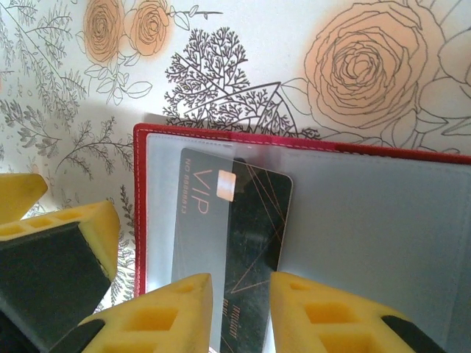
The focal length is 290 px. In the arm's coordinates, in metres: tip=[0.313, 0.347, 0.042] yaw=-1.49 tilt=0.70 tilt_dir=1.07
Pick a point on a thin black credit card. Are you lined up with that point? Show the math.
Thin black credit card: pixel (232, 205)
Where the gripper would land if lowered straight down: (272, 264)
Offset right in the image ≈ -0.018 m
Offset up in the image ≈ 0.022 m
Image right, in the arm's axes = (cos(yaw), sin(yaw)) = (cos(-1.49), sin(-1.49)) = (0.081, -0.997)
Image up, in the arm's axes = (-sin(yaw), cos(yaw)) = (0.997, 0.081)
Move = offset right · image right + offset up · image up = -0.018 · (0.081, -0.997) + 0.022 · (0.997, 0.081) = (0.020, 0.020) m
Target = tip + move = (0.313, 0.347) + (0.020, 0.020) = (0.333, 0.367) m
Length of the move = √(0.020² + 0.020²) = 0.028 m
Lined up (within 0.02 m)? 0.028 ≥ 0.02, so no
